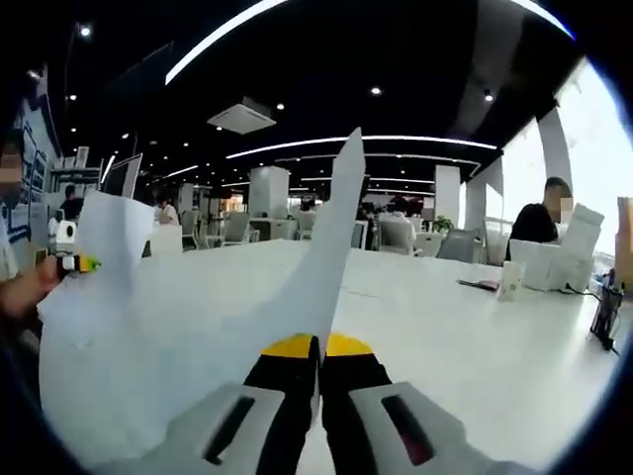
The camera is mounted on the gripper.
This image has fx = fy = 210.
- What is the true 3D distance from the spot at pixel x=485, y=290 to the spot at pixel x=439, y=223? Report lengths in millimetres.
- 3145 mm.
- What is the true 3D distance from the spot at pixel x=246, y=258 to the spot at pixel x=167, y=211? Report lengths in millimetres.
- 2291 mm.
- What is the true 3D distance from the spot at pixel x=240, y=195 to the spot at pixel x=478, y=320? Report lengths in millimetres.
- 5904 mm.
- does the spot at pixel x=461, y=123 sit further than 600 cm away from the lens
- No.
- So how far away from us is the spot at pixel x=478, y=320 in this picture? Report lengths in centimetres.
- 28.0 cm.
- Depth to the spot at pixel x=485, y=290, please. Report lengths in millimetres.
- 427 mm.
